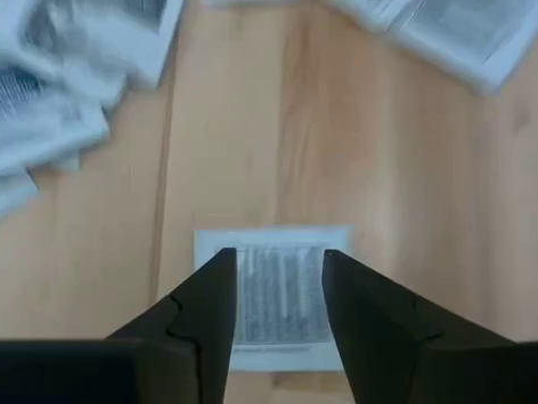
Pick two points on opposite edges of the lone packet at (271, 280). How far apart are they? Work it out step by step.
True span ~ 5.1 cm
Edge pixels: (271, 227), (271, 371)
Span in the image = 371 - 227 = 144 px
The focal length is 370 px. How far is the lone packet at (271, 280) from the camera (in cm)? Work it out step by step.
Depth = focal length * true span / span in the image = 370 * 5.1 / 144 = 13.1 cm
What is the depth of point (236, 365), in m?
0.131
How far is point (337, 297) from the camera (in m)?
0.091
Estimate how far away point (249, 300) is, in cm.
13.4
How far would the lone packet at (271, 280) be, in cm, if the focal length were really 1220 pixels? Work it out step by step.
Depth = focal length * true span / span in the image = 1220 * 5.1 / 144 = 43.2 cm
